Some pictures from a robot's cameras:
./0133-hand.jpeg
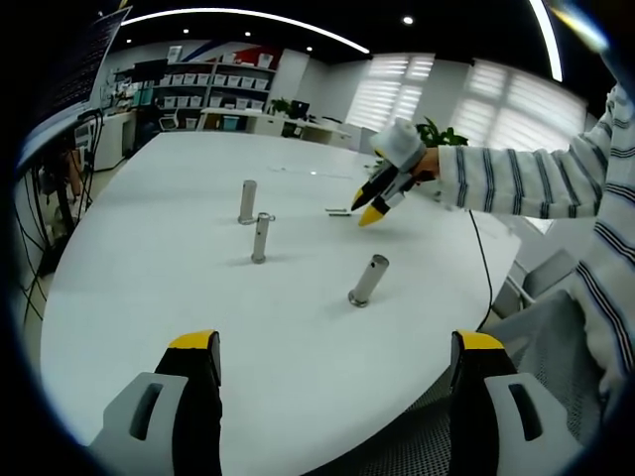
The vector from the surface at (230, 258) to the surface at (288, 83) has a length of 542.4 cm.
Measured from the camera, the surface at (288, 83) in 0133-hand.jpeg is 393.1 cm away.
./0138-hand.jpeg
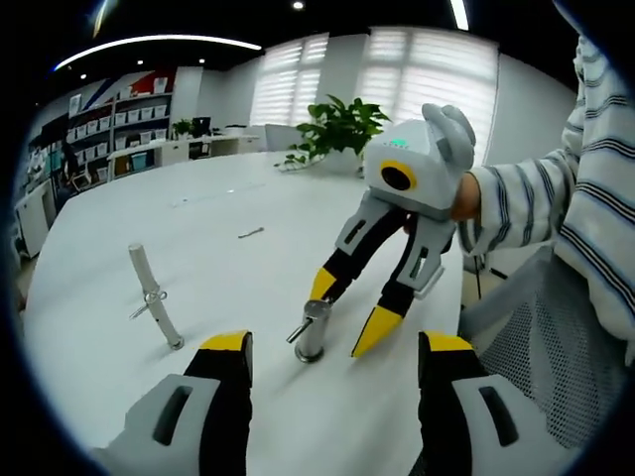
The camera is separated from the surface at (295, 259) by 30.3 cm.
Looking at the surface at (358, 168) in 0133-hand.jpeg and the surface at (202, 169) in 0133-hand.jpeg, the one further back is the surface at (358, 168) in 0133-hand.jpeg.
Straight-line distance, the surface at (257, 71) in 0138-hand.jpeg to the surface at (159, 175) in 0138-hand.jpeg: 406.0 cm.
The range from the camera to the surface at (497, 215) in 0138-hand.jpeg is 16.3 cm.
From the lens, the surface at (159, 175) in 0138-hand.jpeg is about 58.2 cm away.
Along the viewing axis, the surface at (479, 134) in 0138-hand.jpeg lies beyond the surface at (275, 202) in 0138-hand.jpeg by 116.1 cm.
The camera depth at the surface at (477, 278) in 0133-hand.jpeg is 40.2 cm.
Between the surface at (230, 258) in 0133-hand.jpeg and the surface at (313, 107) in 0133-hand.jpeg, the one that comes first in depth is the surface at (230, 258) in 0133-hand.jpeg.
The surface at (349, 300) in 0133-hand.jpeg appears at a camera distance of 24.3 cm.
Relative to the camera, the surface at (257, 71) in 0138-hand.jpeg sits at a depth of 298.0 cm.
